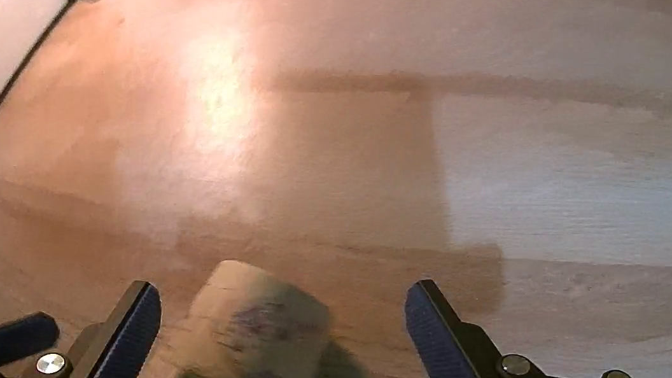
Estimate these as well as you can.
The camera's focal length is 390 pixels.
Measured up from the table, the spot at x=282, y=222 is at 0 centimetres.
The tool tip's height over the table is 5 centimetres.
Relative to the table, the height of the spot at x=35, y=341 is 6 centimetres.
